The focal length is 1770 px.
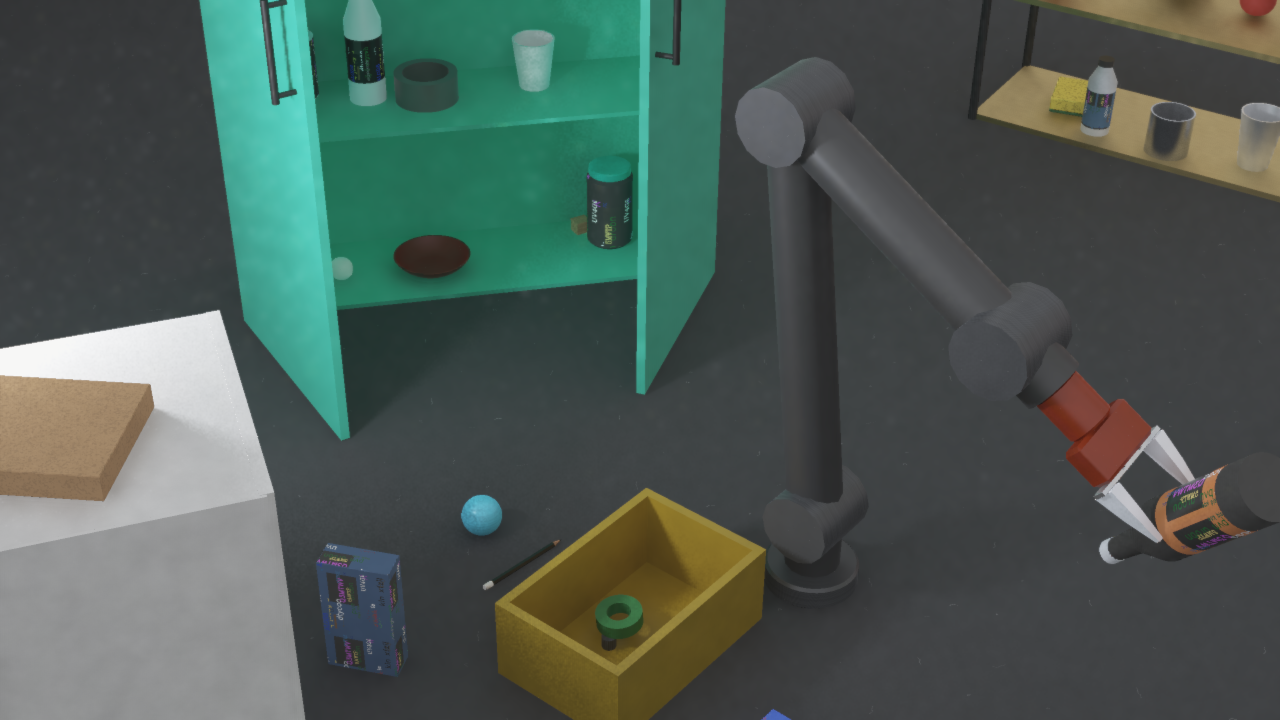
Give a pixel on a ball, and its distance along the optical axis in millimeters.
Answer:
(481, 515), 2458 millimeters

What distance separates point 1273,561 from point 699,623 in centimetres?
84.7

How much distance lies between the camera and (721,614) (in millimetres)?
2258

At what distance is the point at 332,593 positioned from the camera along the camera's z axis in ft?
7.232

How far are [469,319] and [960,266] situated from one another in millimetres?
1169

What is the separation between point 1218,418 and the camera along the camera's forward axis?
8.996ft

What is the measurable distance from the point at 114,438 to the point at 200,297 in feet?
4.690

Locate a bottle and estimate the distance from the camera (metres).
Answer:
(1206, 512), 1.891 metres

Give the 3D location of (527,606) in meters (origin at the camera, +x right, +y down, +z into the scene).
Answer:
(-0.143, 0.313, 2.241)

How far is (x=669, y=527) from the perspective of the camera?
7.806 ft

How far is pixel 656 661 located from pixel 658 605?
214 millimetres

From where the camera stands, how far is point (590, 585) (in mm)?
2347

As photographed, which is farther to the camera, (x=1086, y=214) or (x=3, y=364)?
(x=1086, y=214)

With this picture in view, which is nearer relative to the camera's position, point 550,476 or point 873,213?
point 873,213

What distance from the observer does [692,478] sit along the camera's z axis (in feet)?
8.548

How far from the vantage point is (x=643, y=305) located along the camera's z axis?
268.2cm

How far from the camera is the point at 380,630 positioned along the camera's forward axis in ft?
7.285

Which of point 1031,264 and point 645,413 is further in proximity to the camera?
point 1031,264

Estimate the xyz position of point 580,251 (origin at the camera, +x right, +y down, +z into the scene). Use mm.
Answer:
(-105, -192, 3124)
